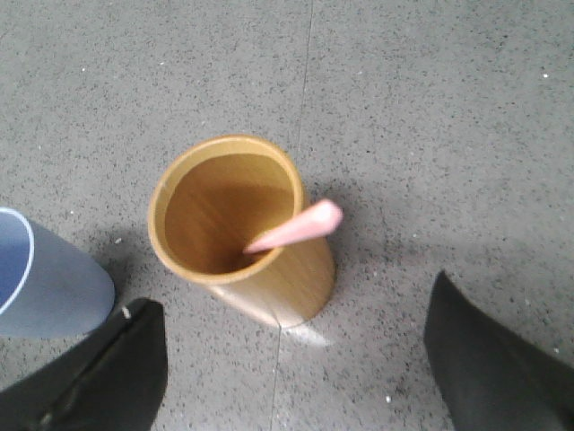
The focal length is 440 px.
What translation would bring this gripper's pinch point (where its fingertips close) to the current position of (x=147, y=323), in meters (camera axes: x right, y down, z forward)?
(-0.035, -0.004, -0.014)

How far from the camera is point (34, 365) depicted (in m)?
0.36

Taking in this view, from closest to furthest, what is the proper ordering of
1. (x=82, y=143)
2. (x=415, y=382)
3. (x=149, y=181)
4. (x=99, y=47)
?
(x=415, y=382) < (x=149, y=181) < (x=82, y=143) < (x=99, y=47)

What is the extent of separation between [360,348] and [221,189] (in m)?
0.14

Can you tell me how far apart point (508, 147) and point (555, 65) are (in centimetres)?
8.4

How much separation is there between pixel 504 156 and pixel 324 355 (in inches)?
7.77

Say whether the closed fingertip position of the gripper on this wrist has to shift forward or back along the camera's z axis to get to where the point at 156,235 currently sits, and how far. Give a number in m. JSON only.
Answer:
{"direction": "forward", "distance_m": 0.105}

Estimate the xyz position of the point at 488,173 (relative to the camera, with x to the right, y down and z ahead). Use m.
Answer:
(0.152, -0.023, 0.331)

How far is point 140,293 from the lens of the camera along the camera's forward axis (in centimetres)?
36.0

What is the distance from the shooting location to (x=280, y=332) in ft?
1.05

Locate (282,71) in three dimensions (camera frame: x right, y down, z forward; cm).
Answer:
(-0.1, -12.6, 41.9)

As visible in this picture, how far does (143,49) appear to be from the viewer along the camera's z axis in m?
0.48

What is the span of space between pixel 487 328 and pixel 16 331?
0.954 ft

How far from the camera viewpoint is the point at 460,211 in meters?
0.32

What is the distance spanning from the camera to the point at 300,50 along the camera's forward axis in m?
0.42

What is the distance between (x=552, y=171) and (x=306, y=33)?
249mm

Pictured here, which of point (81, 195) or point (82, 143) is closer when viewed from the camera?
point (81, 195)

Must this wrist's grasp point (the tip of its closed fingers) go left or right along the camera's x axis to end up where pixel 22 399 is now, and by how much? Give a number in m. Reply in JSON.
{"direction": "left", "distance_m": 0.045}

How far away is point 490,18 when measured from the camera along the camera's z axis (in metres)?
0.39

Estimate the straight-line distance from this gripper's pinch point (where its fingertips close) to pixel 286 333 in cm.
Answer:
21.1

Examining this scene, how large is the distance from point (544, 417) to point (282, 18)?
44.2 centimetres

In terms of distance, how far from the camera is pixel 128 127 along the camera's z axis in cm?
43.8

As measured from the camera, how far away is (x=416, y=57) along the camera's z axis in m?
0.39

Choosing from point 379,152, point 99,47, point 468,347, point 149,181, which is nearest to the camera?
point 468,347

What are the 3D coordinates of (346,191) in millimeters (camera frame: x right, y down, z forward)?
(50, -11, 352)

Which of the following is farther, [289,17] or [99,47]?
[99,47]

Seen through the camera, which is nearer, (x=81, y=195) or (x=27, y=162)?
(x=81, y=195)
